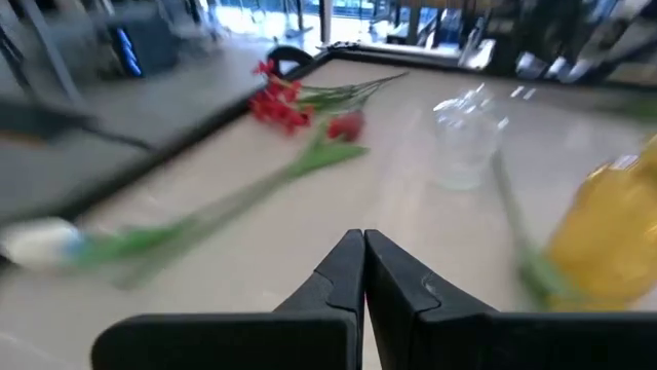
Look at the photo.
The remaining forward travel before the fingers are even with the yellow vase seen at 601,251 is 0.093 metres.
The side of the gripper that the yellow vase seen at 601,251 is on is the right.
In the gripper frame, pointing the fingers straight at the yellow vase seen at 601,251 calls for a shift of 0.166 metres to the right and 0.057 metres down.
